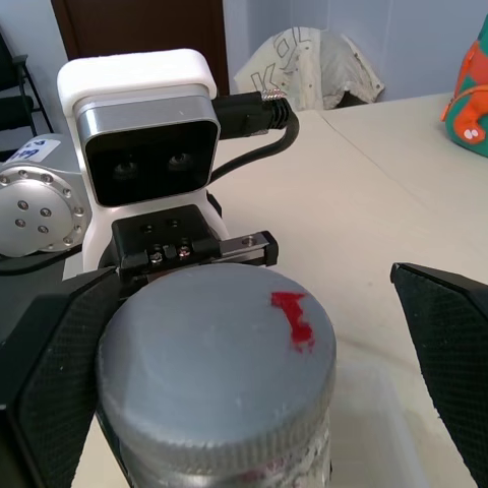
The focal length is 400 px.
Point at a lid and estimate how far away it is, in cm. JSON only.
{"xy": [214, 370], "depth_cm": 7.3}
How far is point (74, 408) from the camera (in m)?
0.071
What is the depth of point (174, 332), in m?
0.076
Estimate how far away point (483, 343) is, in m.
0.068
